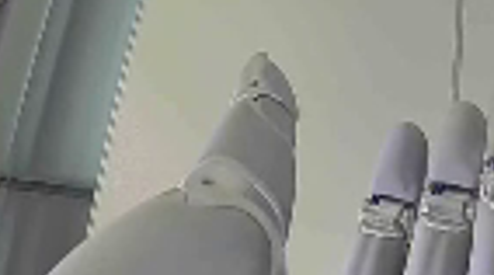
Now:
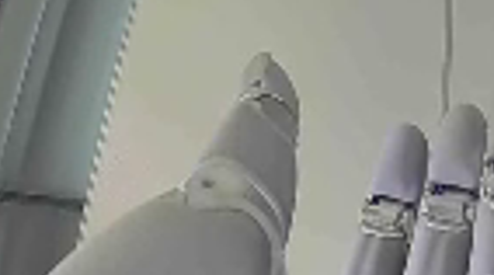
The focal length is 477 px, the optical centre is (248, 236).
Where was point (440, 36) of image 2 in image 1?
[449, 26]
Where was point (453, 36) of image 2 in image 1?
[463, 26]
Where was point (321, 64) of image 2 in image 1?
[330, 53]
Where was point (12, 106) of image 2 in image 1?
[22, 93]
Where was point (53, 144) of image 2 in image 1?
[63, 131]
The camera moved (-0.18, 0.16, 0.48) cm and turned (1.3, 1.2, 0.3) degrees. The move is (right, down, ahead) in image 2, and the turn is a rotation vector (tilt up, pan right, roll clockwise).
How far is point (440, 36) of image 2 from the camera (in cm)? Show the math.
Match in image 1: (449, 26)
Lens distortion: too large to triangulate
Depth ≈ 70.4 cm
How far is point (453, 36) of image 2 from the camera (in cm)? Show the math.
Match in image 1: (463, 26)
Lens distortion: too large to triangulate
Depth ≈ 69.7 cm
